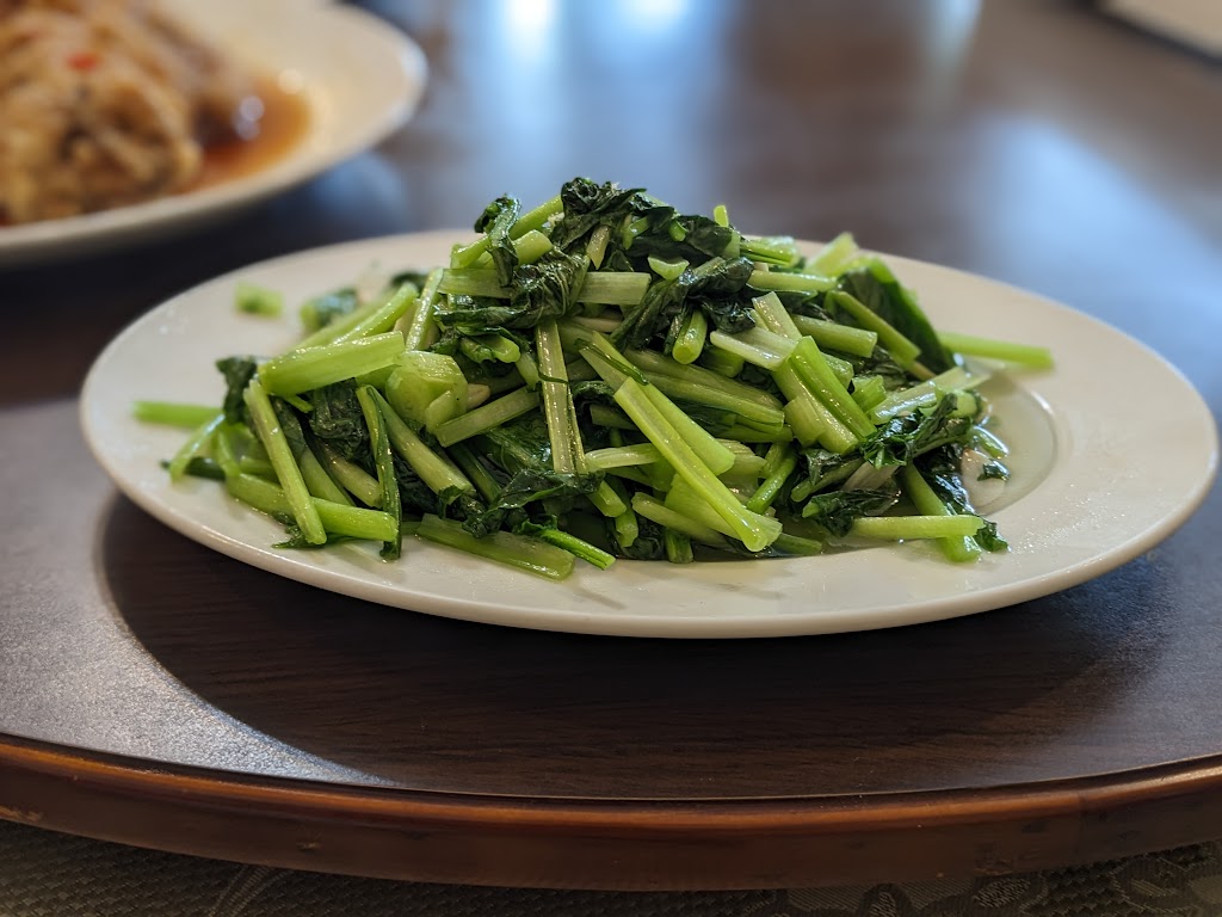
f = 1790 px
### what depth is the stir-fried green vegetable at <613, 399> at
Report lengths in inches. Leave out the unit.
16.6

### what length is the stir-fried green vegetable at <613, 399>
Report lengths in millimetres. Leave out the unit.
215

